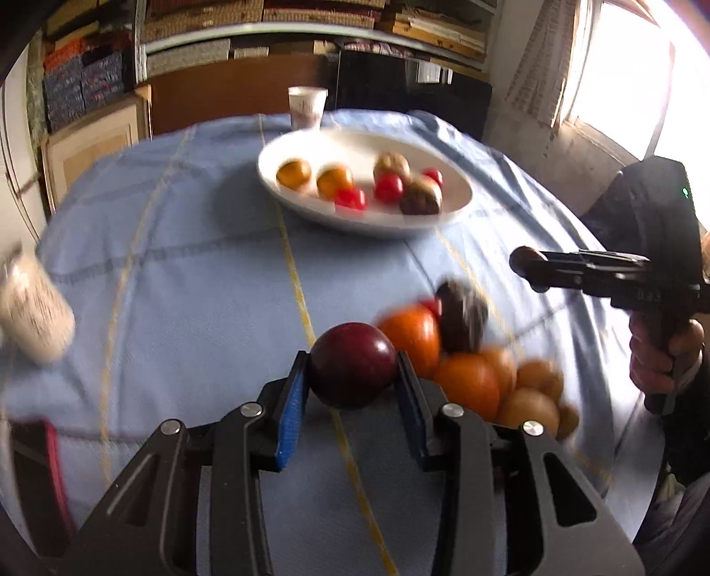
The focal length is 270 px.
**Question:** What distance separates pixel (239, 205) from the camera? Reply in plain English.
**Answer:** In this image, the depth of pixel (239, 205) is roughly 26.6 cm.

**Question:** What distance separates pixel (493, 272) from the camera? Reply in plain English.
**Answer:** In this image, the depth of pixel (493, 272) is roughly 25.3 cm.

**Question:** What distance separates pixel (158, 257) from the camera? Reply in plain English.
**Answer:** In this image, the depth of pixel (158, 257) is roughly 20.5 cm.

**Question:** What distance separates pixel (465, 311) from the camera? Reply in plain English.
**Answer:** In this image, the depth of pixel (465, 311) is roughly 15.4 cm.

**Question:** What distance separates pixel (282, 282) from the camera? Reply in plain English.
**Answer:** In this image, the depth of pixel (282, 282) is roughly 20.6 cm.

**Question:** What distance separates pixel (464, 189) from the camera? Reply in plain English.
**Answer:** In this image, the depth of pixel (464, 189) is roughly 29.8 cm.

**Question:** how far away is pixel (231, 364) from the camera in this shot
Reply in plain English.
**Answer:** Looking through the camera, pixel (231, 364) is about 15.8 cm away.

